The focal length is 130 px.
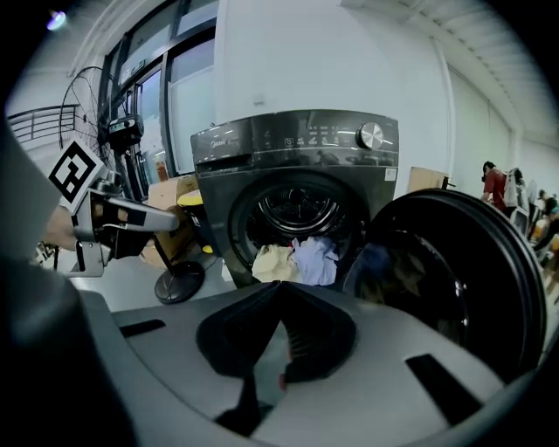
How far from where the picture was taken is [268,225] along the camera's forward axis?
0.87 meters

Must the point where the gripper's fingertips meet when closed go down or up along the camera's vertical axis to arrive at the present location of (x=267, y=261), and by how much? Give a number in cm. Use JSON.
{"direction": "down", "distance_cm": 9.6}

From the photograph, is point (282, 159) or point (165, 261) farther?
point (165, 261)

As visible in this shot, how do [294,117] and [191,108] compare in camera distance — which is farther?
[191,108]

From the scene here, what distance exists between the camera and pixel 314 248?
0.45 m

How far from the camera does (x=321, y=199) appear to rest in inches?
32.08

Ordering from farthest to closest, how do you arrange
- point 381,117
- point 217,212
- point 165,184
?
point 165,184 → point 217,212 → point 381,117

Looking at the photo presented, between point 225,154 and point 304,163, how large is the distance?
203mm

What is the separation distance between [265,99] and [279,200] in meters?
0.81

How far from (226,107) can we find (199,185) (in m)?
0.96

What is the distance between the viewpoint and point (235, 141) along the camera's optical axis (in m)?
0.29

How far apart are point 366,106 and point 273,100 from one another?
2.370 feet

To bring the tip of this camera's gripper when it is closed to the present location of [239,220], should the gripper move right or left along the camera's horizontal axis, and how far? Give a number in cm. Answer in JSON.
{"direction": "left", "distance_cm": 12.7}

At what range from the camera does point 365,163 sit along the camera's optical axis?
280 millimetres

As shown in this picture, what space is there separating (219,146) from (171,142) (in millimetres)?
1801

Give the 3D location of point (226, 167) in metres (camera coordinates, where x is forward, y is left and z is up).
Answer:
(0.327, 0.148, 0.138)

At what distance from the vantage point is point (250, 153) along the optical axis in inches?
11.79

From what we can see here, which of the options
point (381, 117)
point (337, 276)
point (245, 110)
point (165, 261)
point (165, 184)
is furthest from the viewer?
point (165, 184)

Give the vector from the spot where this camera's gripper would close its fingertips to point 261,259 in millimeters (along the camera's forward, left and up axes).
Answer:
(361, 67, -98)

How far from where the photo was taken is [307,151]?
28.3cm

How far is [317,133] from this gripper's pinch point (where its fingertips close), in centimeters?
30.5

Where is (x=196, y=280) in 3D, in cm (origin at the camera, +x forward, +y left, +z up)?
(79.1, 60.9, -44.3)

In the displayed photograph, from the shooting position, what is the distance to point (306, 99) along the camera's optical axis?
2.549 ft

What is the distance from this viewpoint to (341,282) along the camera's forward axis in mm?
465

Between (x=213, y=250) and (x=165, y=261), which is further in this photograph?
(x=213, y=250)

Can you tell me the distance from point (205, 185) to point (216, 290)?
2.446ft

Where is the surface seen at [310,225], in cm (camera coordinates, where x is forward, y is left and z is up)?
(87.6, -19.5, -4.8)
